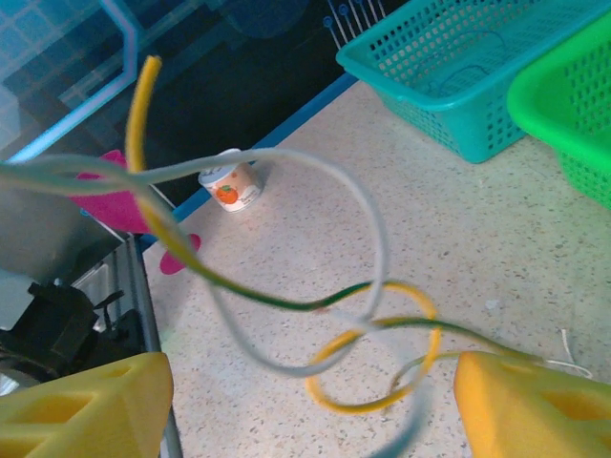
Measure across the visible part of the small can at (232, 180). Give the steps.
Real size ≈ 7.0 cm
Opposite edges: (214, 198), (249, 165)
Size in pixels = √((249 - 214)² + (198 - 165)²) = 48 px
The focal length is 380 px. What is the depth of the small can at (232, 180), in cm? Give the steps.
Depth = focal length · real size / size in pixels = 380 · 7.0 / 48 = 55.4 cm
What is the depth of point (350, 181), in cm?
45.9
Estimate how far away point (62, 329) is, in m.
0.337
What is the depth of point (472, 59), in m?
0.510
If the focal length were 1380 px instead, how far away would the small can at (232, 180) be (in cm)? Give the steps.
Depth = focal length · real size / size in pixels = 1380 · 7.0 / 48 = 201.2 cm
